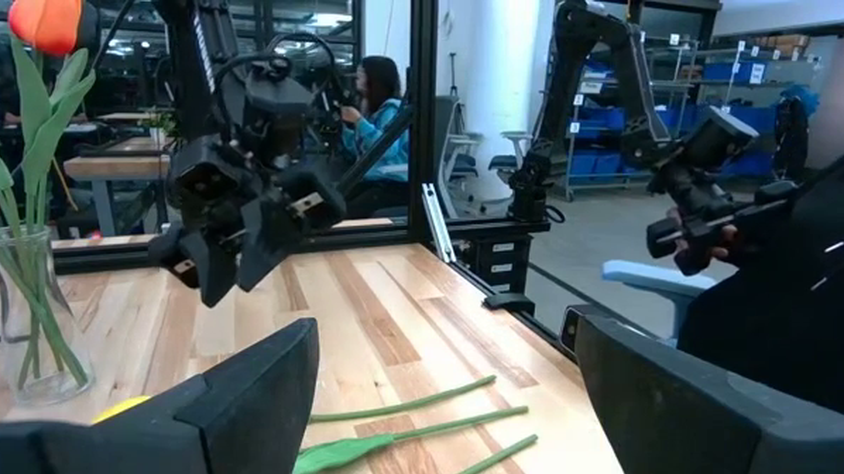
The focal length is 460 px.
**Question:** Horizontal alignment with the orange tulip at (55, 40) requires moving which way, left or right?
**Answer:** left

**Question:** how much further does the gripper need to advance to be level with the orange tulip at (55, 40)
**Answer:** approx. 239 mm

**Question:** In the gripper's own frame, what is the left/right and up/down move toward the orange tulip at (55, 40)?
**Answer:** 251 mm left; 90 mm up

